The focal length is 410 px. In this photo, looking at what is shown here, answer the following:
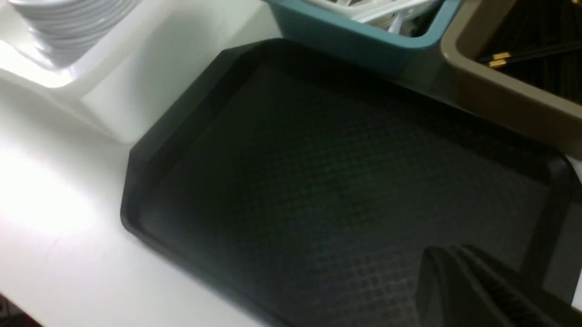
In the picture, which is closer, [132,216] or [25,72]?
[25,72]

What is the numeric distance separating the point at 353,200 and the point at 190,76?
0.248 metres

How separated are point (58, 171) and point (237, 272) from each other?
0.243 meters

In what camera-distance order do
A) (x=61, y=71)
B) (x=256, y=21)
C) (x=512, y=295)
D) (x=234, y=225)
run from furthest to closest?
(x=256, y=21), (x=234, y=225), (x=61, y=71), (x=512, y=295)

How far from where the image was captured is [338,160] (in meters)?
0.452

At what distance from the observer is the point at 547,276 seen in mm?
357

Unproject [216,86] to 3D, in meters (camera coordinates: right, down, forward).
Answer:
(-0.097, -0.099, 0.481)

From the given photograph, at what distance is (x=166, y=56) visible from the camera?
447mm

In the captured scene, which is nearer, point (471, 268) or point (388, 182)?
point (471, 268)

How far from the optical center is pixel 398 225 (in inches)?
16.34

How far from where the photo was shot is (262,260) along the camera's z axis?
404mm

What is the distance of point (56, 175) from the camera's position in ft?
1.525

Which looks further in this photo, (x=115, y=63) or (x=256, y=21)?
(x=256, y=21)

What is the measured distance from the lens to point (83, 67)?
13.81 inches

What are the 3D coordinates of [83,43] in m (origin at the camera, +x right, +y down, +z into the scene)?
(-0.224, -0.133, 0.430)

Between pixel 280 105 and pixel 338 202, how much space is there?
0.143m

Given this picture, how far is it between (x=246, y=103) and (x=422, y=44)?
20.8 centimetres

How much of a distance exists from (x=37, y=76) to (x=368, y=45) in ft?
1.076

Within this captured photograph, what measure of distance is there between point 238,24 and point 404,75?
22.4 centimetres

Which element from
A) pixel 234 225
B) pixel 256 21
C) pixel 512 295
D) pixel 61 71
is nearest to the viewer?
pixel 512 295

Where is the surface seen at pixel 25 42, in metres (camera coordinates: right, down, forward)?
(-0.370, -0.174, 0.558)

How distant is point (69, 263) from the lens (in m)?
0.415

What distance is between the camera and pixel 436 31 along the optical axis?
419mm
